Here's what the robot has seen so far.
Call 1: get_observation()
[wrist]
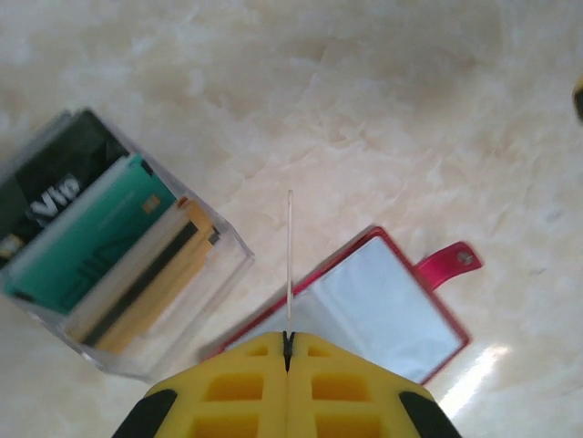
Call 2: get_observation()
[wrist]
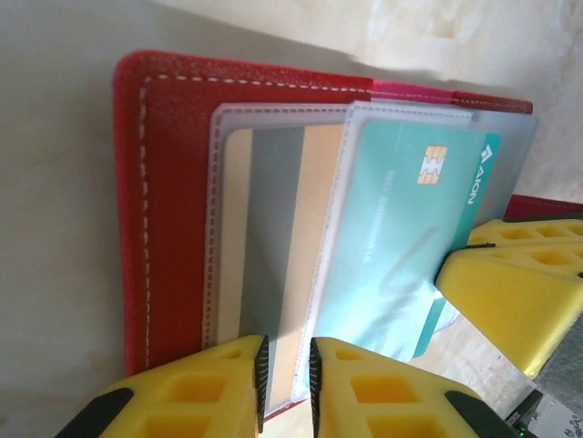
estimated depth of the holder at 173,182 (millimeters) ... 62
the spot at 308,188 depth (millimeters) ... 81
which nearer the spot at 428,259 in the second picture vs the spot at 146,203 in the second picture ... spot at 146,203 in the second picture
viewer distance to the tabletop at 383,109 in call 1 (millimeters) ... 299
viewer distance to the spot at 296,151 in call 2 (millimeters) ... 75
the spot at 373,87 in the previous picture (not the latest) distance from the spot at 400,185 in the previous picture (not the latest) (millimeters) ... 90
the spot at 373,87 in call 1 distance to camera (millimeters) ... 304
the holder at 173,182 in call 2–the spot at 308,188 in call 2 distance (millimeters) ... 31
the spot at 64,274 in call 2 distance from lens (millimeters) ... 63
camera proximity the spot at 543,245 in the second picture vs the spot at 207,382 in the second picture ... spot at 207,382 in the second picture
